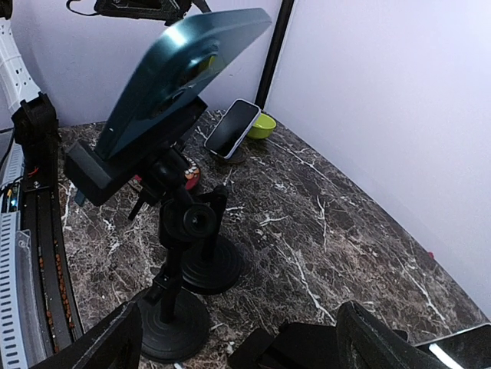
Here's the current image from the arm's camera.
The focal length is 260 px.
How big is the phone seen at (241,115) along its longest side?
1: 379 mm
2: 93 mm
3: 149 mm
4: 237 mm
3: 149 mm

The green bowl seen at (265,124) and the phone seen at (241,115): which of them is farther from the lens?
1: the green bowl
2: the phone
1: the green bowl

